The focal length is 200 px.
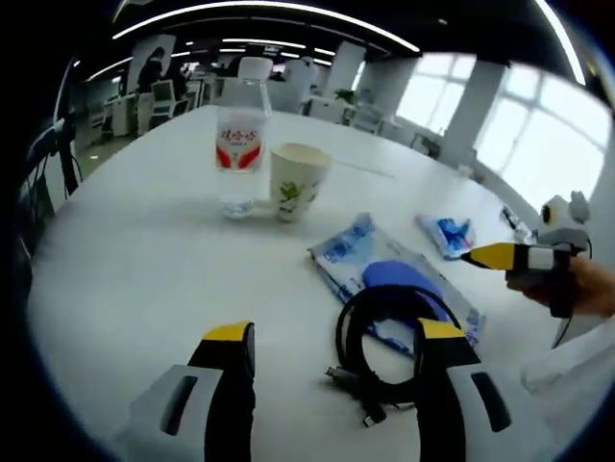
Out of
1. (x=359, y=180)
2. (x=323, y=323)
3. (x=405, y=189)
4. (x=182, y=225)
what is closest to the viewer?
(x=323, y=323)

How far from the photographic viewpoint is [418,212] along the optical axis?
39.1 centimetres

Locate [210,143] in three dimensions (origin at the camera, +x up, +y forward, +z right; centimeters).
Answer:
(21.0, 37.0, -26.2)

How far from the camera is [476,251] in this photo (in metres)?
0.17

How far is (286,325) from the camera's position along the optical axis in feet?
0.49

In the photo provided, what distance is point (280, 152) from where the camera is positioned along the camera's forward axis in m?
0.21

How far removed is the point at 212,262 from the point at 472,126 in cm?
330.1

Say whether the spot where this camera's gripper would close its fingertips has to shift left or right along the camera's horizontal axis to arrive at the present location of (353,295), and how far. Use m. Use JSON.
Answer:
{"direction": "right", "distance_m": 0.027}

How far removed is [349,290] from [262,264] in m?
0.09

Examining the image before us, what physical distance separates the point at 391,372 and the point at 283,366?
89 mm

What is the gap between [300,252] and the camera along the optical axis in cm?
21.5

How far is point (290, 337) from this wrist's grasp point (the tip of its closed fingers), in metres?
0.04

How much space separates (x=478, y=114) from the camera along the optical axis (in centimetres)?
189.9

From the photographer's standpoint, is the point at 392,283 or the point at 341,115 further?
the point at 341,115

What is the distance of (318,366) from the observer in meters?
0.13

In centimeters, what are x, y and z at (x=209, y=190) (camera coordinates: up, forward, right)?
(6.6, 24.9, -16.5)

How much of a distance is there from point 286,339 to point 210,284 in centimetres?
8.1

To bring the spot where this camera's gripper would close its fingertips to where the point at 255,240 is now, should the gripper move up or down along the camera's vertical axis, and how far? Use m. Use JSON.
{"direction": "up", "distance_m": 0.047}

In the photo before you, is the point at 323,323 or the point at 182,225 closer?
the point at 323,323

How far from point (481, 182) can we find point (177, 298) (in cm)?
294.3

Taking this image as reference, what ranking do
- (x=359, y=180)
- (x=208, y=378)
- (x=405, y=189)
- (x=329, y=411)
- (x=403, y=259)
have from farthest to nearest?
(x=405, y=189) > (x=359, y=180) > (x=403, y=259) > (x=329, y=411) > (x=208, y=378)

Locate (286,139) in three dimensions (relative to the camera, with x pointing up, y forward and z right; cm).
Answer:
(26.6, 50.1, -10.9)

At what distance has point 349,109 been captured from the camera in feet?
9.10

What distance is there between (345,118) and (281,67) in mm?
1437

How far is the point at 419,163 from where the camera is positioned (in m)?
0.81

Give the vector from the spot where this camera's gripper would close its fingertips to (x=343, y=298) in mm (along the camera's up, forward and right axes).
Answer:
(-6, 57, 18)

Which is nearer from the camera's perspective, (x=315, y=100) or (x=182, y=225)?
(x=182, y=225)
